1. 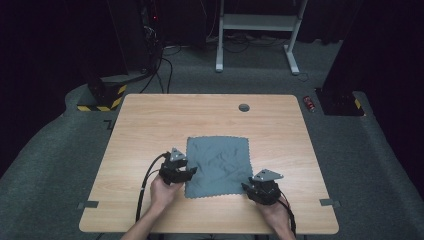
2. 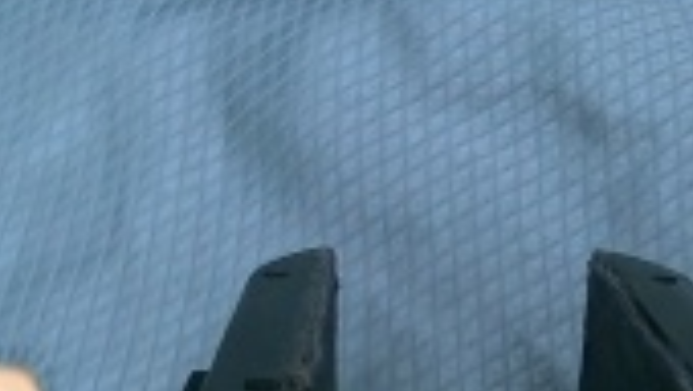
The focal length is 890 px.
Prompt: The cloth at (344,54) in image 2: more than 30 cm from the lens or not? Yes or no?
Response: No.

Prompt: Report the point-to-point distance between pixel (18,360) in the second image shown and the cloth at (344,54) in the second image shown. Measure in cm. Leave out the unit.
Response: 6.5

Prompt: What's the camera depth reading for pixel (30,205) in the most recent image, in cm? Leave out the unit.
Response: 13.1

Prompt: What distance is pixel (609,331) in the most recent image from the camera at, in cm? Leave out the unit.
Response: 8.5

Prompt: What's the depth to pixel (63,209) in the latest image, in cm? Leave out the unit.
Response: 13.0

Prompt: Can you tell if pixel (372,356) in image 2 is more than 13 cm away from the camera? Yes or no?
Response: No.

